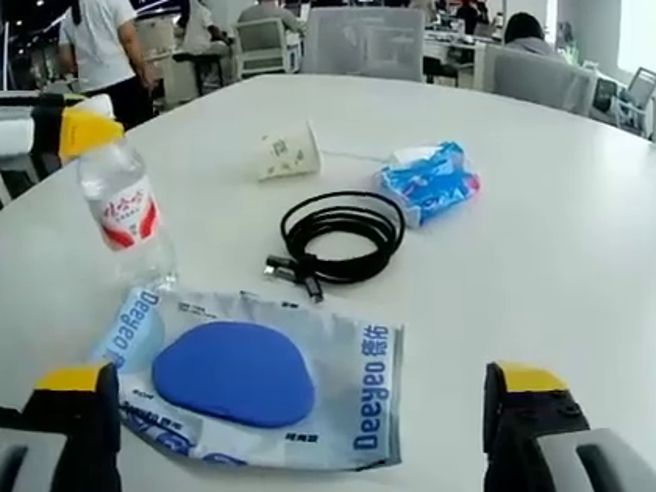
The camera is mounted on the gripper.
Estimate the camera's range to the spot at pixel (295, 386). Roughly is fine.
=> 0.20 metres
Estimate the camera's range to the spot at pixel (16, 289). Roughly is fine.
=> 0.27 metres
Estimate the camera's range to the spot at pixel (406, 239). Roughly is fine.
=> 0.33 metres
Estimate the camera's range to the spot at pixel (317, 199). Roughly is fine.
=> 0.34 metres
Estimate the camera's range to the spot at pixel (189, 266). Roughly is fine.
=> 0.31 metres
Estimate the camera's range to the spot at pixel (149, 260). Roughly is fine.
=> 0.25 metres
